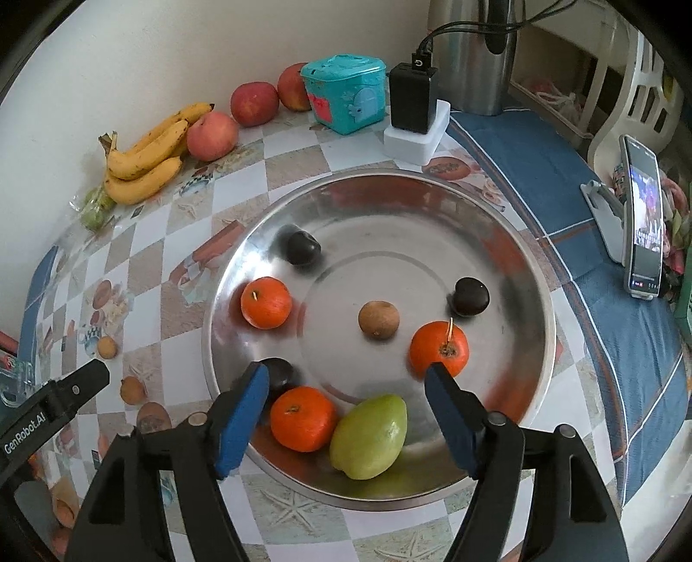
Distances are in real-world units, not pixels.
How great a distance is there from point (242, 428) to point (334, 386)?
10.0cm

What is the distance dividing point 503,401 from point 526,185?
0.220 m

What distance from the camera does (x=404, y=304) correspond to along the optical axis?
18.7 cm

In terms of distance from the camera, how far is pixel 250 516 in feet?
0.450

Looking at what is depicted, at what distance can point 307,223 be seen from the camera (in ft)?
0.694

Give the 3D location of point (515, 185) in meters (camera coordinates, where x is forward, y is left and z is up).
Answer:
(0.216, -0.178, 0.117)

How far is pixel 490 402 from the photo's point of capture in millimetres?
145

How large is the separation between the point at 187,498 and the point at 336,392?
5.28 inches

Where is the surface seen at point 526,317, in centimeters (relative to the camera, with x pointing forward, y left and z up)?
(15.0, -12.4, -1.4)

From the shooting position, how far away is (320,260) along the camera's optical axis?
0.688 ft

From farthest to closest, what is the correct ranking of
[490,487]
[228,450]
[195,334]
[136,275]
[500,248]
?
[136,275] > [195,334] > [500,248] > [228,450] > [490,487]

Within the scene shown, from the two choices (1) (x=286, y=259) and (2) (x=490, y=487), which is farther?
(1) (x=286, y=259)

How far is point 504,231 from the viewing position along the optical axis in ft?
0.532

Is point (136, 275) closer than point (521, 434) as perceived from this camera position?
No

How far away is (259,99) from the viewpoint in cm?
28.0

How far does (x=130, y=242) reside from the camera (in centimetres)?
26.3

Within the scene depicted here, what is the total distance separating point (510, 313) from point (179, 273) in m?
0.293

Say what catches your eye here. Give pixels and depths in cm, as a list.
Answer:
- apples [253,104]: 28.1 cm
- steel tray [510,242]: 16.0 cm
